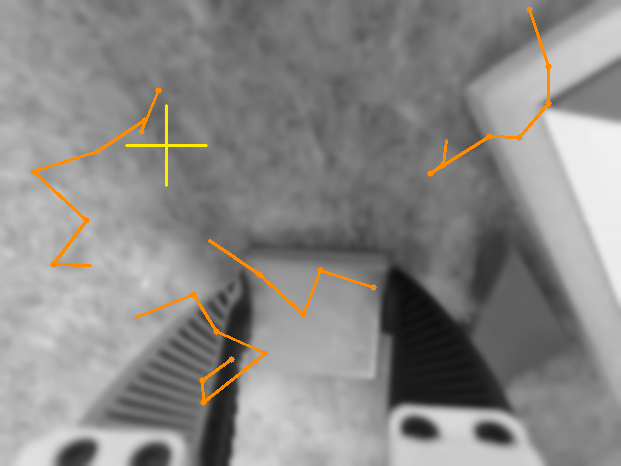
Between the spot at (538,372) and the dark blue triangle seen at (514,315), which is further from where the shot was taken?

The spot at (538,372)

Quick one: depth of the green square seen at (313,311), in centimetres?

Roughly 11.1 centimeters

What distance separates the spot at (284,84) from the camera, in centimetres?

Roughly 9.0 centimeters

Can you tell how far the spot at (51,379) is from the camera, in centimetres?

Roughly 12.5 centimeters

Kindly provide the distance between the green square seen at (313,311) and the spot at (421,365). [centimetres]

Roughly 3.1 centimeters

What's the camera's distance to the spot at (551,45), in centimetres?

Roughly 8.2 centimeters

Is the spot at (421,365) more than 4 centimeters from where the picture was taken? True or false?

True

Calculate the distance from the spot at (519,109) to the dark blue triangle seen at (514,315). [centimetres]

Roughly 5.4 centimeters

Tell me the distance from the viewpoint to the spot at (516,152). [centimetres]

Roughly 9.1 centimeters

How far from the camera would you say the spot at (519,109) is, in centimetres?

Roughly 8.7 centimeters

